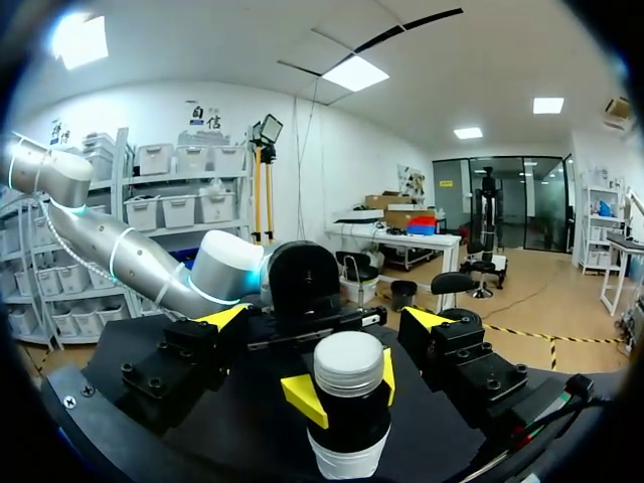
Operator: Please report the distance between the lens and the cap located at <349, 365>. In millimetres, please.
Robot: roughly 92 mm
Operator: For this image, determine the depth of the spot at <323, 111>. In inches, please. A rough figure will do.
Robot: roughly 98 in
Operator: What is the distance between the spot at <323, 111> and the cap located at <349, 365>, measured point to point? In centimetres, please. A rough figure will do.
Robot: roughly 299 cm
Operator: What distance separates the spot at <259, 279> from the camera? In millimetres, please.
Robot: roughly 312 mm
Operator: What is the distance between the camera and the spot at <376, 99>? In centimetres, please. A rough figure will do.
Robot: roughly 234 cm
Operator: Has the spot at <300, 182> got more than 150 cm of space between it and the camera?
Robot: yes
